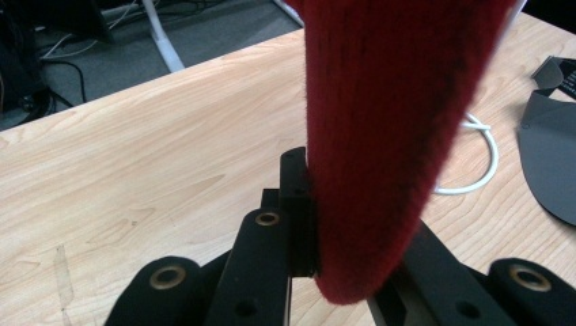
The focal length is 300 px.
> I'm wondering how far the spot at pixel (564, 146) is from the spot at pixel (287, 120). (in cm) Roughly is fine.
28 centimeters.
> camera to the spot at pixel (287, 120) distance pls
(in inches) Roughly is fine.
14 inches.
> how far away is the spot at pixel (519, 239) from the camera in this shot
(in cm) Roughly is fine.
25 centimeters.
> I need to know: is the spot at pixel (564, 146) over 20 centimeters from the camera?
Yes.
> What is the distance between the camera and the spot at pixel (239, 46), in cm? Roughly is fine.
152 centimeters.
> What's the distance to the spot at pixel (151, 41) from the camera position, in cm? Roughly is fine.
157 centimeters.
